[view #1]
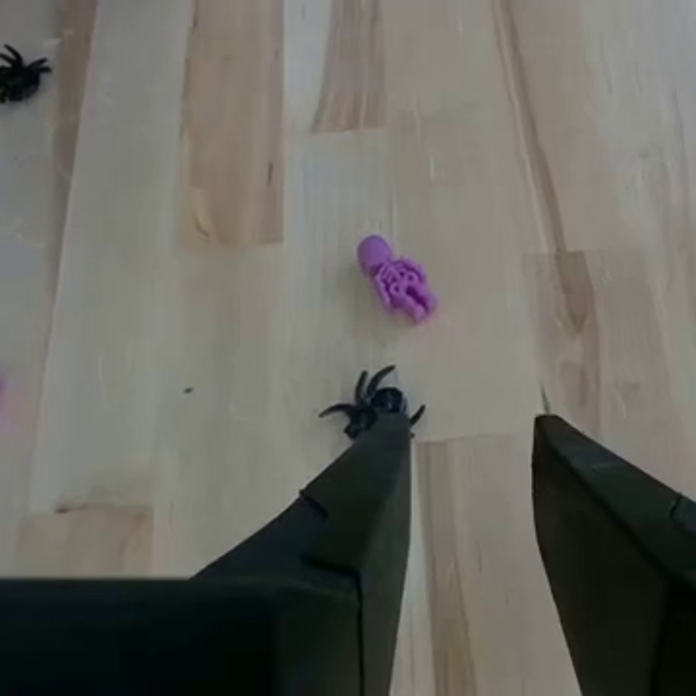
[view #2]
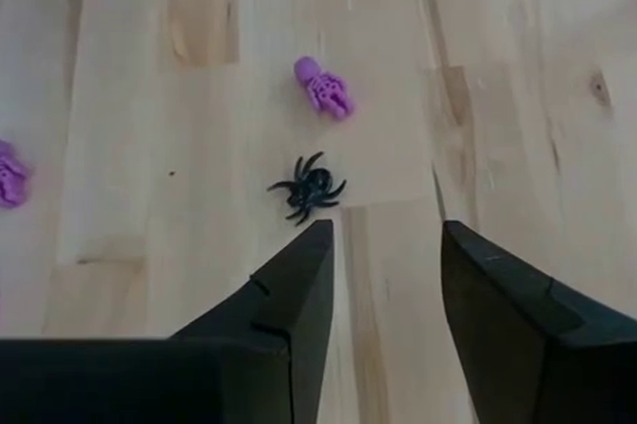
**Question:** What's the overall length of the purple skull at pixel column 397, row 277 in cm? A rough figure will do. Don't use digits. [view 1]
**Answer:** four centimetres

